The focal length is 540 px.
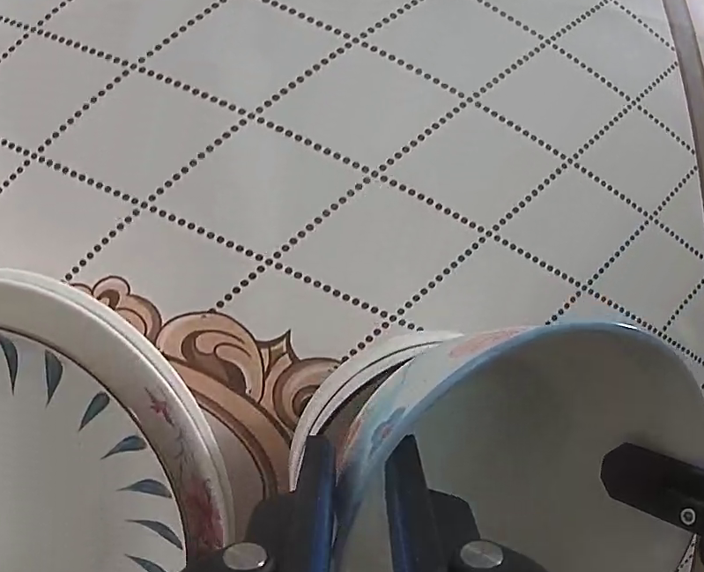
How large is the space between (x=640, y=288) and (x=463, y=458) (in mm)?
182

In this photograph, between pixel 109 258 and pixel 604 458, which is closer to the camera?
pixel 604 458

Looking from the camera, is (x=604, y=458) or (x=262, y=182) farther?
(x=262, y=182)

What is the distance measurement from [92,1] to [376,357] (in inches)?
8.94

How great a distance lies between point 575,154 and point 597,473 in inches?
6.97

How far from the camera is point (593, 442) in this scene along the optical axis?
157 mm

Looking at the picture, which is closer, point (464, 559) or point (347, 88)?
point (464, 559)

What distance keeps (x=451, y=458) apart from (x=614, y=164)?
0.20 metres

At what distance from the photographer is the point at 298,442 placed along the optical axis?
0.23m

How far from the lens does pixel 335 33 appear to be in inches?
9.60

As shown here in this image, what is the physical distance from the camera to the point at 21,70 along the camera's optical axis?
21.8 cm

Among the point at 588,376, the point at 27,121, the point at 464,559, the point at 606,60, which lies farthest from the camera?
the point at 606,60

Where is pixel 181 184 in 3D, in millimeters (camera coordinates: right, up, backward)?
(-77, 47, -236)

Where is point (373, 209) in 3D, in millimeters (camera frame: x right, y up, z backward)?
(10, 36, -251)

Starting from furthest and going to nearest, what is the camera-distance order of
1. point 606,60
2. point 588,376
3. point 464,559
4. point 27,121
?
point 606,60 > point 27,121 > point 588,376 > point 464,559

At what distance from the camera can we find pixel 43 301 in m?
0.19

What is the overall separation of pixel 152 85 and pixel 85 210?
0.07m

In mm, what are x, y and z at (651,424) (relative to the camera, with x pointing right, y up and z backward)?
(88, -40, -138)

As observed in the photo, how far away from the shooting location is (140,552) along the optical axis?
213mm

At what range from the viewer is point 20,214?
0.22 meters

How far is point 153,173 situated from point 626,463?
0.22 meters

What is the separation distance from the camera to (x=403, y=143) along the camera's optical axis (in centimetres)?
25.2

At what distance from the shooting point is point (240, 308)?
243mm
